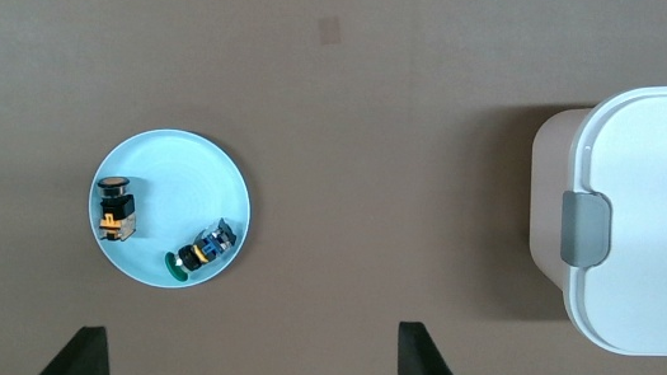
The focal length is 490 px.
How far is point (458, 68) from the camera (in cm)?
55.2
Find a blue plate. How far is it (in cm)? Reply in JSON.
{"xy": [149, 164], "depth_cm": 57.1}
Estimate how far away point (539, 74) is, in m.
0.55
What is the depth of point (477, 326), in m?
0.59
